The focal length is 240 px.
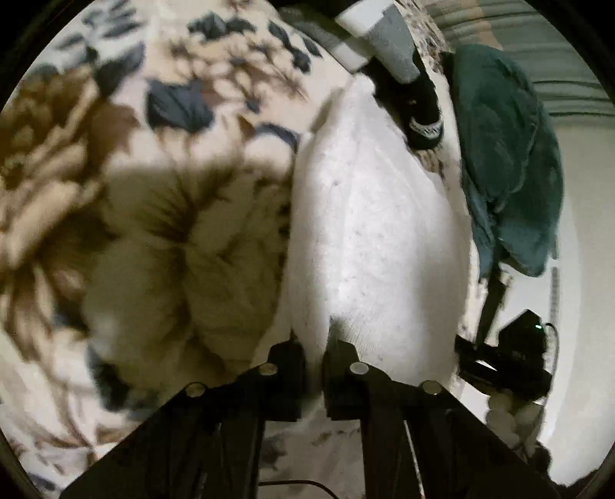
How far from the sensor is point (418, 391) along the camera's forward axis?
66mm

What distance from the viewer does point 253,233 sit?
0.423 feet

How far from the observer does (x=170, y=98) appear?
87mm

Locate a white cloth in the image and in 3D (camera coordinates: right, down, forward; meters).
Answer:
[377, 230], at (0.048, -0.020, 0.167)

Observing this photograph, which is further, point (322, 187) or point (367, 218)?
point (367, 218)

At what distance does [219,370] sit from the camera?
0.358 ft

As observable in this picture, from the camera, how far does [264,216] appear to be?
13.4cm

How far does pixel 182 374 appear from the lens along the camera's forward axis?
95mm

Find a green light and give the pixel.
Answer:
(539, 326)

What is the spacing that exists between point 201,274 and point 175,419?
0.07 meters

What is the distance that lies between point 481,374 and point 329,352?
283 mm

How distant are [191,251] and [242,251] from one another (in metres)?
0.03

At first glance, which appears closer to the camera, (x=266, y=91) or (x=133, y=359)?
(x=133, y=359)

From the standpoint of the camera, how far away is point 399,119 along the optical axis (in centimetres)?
23.5

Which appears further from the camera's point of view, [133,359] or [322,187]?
[322,187]

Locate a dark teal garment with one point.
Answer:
[507, 169]

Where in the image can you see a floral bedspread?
(115, 154)

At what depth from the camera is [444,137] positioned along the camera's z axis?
34.9 cm

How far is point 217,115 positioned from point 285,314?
0.12m

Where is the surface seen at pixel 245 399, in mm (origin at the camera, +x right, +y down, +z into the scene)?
(-21, 45, 64)

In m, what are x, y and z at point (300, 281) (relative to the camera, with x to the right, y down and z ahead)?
(-0.005, 0.011, 0.113)
